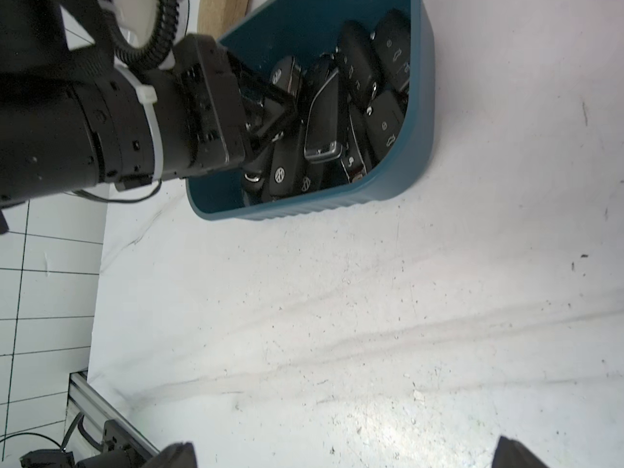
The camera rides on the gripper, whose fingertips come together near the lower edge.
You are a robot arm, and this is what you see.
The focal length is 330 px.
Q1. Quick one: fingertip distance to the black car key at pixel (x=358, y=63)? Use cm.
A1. Something like 26.9 cm.

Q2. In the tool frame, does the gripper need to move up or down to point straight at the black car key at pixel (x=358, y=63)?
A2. Move the gripper up.

